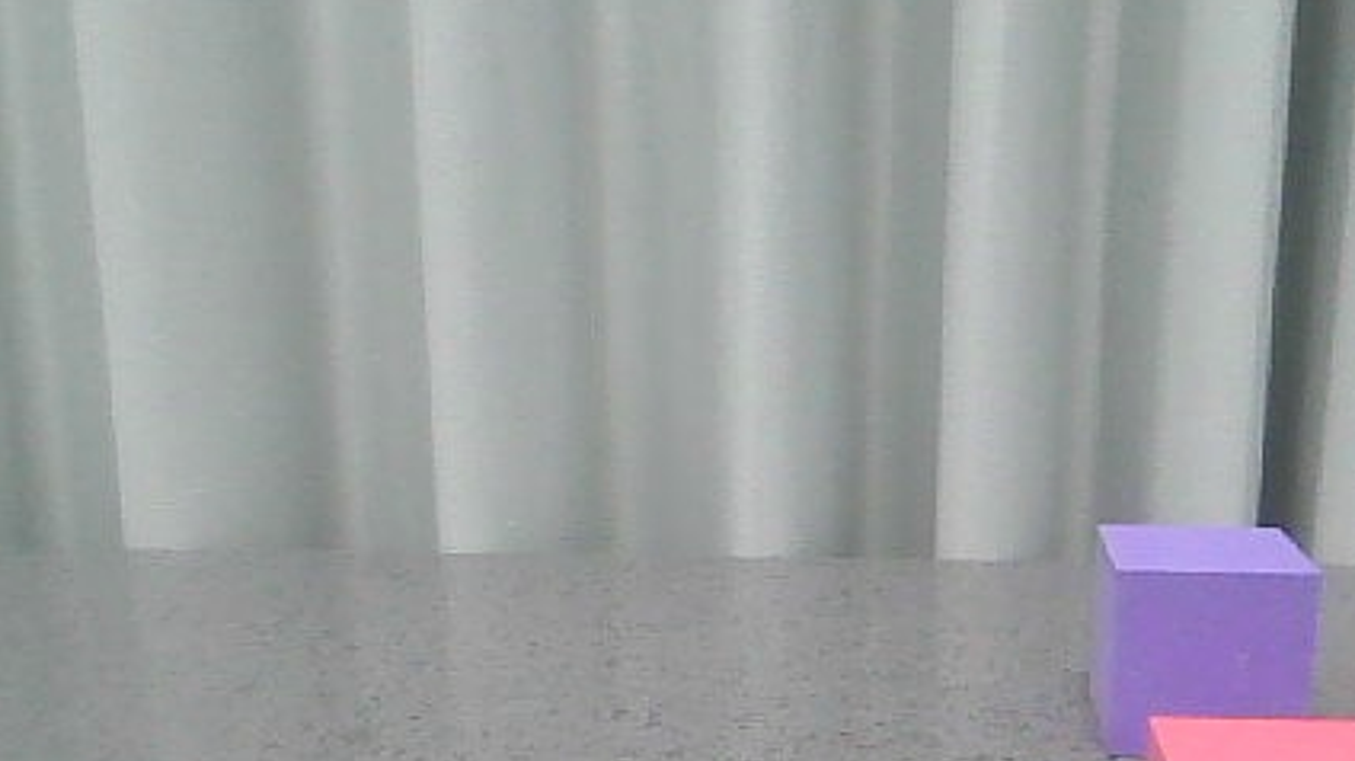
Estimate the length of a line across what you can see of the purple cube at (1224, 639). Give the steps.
Actual size ≈ 6.4 cm
Edge pixels: (1097, 639), (1315, 639)
Size in pixels = 1315 - 1097 = 218 px
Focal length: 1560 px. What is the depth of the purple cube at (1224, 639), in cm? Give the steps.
Depth = focal length * actual size / size in pixels = 1560 * 6.4 / 218 = 45.8 cm
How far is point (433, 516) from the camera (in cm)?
73.2
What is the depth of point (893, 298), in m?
0.716
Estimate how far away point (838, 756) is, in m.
0.474
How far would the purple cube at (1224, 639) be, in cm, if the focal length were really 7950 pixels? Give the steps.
Depth = focal length * actual size / size in pixels = 7950 * 6.4 / 218 = 233.4 cm
